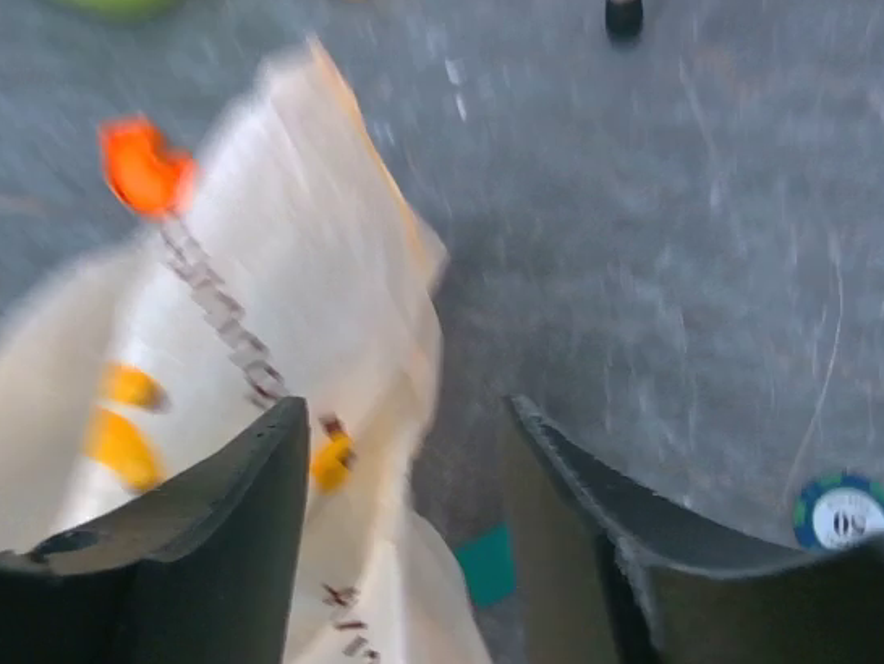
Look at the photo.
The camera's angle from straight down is 23°.
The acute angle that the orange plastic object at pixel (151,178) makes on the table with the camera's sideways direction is 43°.
